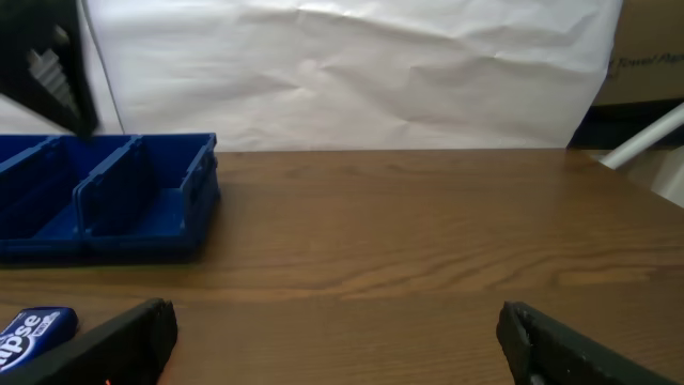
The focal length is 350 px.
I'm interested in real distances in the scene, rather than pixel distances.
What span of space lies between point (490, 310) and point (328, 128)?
389 millimetres

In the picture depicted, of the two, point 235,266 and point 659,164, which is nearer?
point 235,266

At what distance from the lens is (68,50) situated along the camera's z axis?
0.645ft

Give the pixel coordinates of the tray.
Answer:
[108, 203]

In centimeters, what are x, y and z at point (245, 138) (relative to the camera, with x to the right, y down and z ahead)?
(-16.0, -9.7, 59.2)

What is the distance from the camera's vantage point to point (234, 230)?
41.4cm

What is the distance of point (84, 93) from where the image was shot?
0.210 meters

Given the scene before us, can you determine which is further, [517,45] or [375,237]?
[517,45]

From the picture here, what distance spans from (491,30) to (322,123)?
30.1 centimetres

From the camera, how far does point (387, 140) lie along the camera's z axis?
0.623 meters

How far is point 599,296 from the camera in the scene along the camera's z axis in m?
0.338

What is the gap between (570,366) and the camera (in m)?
0.070

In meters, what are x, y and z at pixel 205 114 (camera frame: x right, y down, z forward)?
(-0.217, -0.131, 0.564)

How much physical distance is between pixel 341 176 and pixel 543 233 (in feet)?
0.928

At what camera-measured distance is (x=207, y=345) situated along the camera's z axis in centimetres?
28.0

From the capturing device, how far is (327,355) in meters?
0.276

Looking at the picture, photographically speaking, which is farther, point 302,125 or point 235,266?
point 302,125

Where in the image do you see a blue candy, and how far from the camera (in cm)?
(32,325), 26.2 cm

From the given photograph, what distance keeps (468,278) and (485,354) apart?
8.8cm
